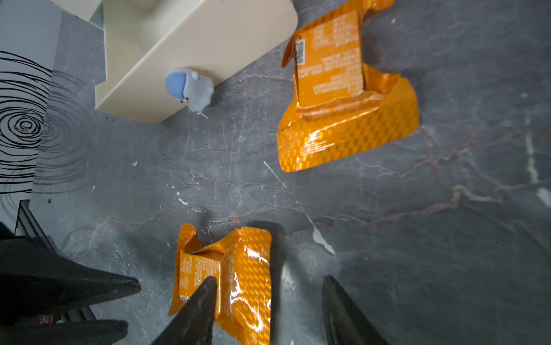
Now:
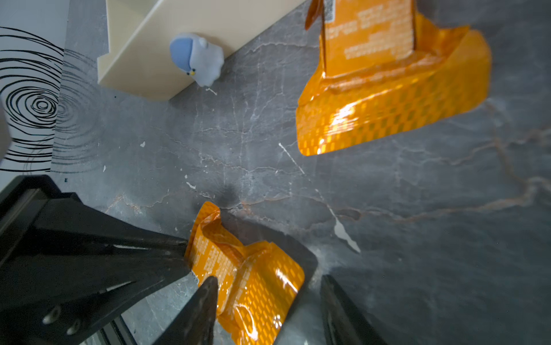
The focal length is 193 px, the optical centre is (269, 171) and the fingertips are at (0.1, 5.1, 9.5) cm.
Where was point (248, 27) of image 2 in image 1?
[235, 62]
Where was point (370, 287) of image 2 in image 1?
[344, 284]
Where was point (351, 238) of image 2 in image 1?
[327, 242]
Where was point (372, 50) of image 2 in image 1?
[333, 88]
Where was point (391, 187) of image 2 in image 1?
[356, 196]
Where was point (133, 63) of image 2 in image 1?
[131, 92]
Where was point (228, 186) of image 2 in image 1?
[218, 201]
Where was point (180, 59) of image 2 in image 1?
[174, 90]
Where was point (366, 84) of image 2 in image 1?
[331, 114]
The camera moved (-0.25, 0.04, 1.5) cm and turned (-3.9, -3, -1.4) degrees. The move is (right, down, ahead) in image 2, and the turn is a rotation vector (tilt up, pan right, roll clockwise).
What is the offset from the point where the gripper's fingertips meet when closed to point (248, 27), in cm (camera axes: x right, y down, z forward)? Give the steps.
Match in image 1: (235, 62)
Lens distortion: small
Corrected for the turn = (235, 62) rotated by (3.9, 3, 1.4) degrees = (247, 44)
Shift in y = 44 - 27 = 17 px
Pixels from centre = 44 - 171 = -127 px
Depth = (focal length * move down - pixels from centre * move ahead) / shift = (193 * 0.04 - (-127) * 1.5) / 17 = (7.72 - (-190.5)) / 17 = 198.22 / 17 = 11.7 cm
Right of the camera ≈ -1.3 cm
Down from the camera ≈ -8.2 cm
From the fingertips = (right, down, depth) - fingertips = (-1.3, -8.2, 11.7) - (0.1, 5.1, 9.5) = (-1.4, -13.3, 2.2) cm
Would closing now pinch that exact spot? no
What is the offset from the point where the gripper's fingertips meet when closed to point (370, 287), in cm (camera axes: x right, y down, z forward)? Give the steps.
Match in image 1: (344, 284)
Lens distortion: small
Corrected for the turn = (344, 284) rotated by (3.9, 3, 1.4) degrees = (350, 271)
Shift in x = 350 - 370 = -20 px
Pixels from centre = 350 - 269 = 81 px
Depth = (focal length * move right - pixels from centre * move ahead) / shift = (193 * (-0.25) - 81 * 1.5) / (-20) = (-48.25 - 121.5) / (-20) = -169.75 / (-20) = 8.5 cm
Right of the camera ≈ 4.4 cm
Down from the camera ≈ 4.8 cm
From the fingertips = (right, down, depth) - fingertips = (4.4, 4.8, 8.5) - (0.1, 5.1, 9.5) = (4.3, -0.3, -1.0) cm
Would closing now pinch that exact spot? maybe
